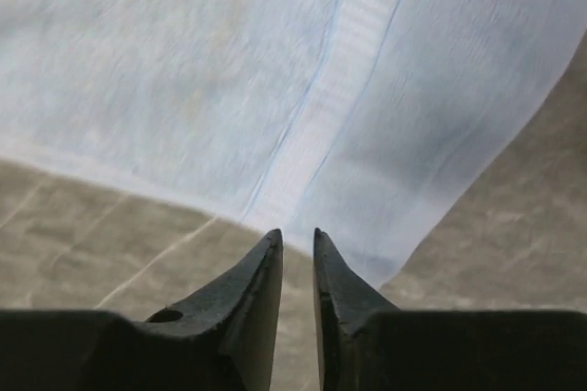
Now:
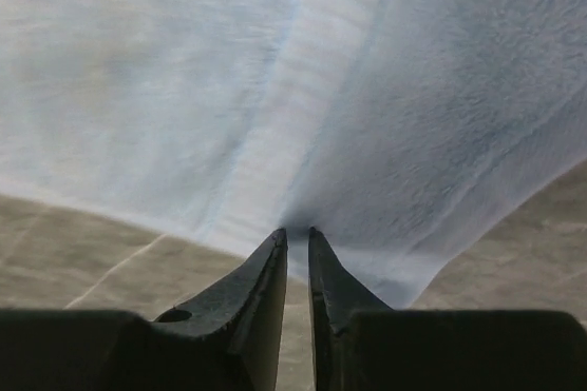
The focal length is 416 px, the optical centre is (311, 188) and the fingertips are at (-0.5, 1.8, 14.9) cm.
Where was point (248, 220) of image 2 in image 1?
[278, 206]
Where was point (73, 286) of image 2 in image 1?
[123, 271]
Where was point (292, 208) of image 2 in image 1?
[311, 196]
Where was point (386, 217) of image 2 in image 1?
[379, 206]
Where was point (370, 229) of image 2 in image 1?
[367, 216]
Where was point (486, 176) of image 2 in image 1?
[442, 170]
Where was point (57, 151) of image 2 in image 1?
[153, 147]
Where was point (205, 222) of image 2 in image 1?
[247, 207]
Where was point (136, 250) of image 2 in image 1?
[184, 236]
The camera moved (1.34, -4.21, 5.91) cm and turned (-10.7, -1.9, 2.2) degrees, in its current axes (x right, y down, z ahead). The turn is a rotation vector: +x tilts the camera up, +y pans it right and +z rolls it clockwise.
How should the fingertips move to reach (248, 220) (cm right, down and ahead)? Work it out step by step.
In image 1: (278, 206)
Lens distortion: small
With the camera's turn undone = (278, 206) rotated by (10.7, 1.9, -2.2) degrees = (291, 129)
Disparity in y = 129 - 220 = -91 px
Pixels from centre = 129 - 188 = -59 px
Depth = (focal length * move down - pixels from centre * move ahead) / disparity = (416 * (-4.21) - (-59) * 5.91) / (-91) = (-1751.36 - (-348.69)) / (-91) = -1402.67 / (-91) = 15.4 cm
Right of the camera = (x - centre x) * depth / focal length = (248 - 311) * 15.4 / 416 = -2.3 cm
Down from the camera = (y - centre y) * depth / focal length = (220 - 188) * 15.4 / 416 = 1.2 cm
From the fingertips = (right, down, depth) - fingertips = (-2.3, 1.2, 15.4) - (-0.5, 1.8, 14.9) = (-1.8, -0.6, 0.5) cm
Is that point where the fingertips would close? maybe
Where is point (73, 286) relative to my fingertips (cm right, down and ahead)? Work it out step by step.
In image 1: (123, 271)
Lens distortion: small
With the camera's turn undone = (123, 271) rotated by (10.7, 1.9, -2.2) degrees = (145, 198)
Disparity in y = 198 - 286 = -88 px
Pixels from centre = 198 - 188 = 10 px
Depth = (focal length * move down - pixels from centre * move ahead) / disparity = (416 * (-4.21) - 10 * 5.91) / (-88) = (-1751.36 - 59.1) / (-88) = -1810.46 / (-88) = 20.6 cm
Right of the camera = (x - centre x) * depth / focal length = (73 - 311) * 20.6 / 416 = -11.8 cm
Down from the camera = (y - centre y) * depth / focal length = (286 - 188) * 20.6 / 416 = 4.9 cm
From the fingertips = (right, down, depth) - fingertips = (-11.8, 4.9, 20.6) - (-0.5, 1.8, 14.9) = (-11.3, 3.1, 5.7) cm
Is that point where the fingertips would close? no
